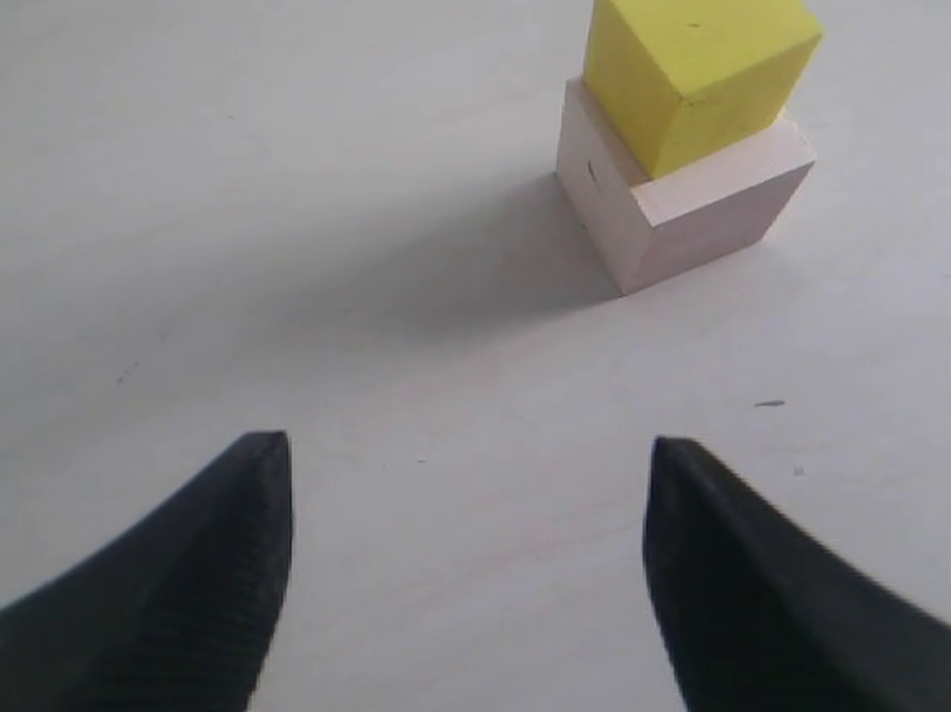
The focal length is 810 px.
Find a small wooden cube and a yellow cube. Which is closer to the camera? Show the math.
Small wooden cube: at (655, 230), depth: about 33.8 cm
Yellow cube: at (701, 42), depth: about 29.3 cm
Compare the depths: 29.3 < 33.8
Answer: yellow cube
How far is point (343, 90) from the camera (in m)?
0.46
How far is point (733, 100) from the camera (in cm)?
30.7
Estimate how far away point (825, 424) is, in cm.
37.5
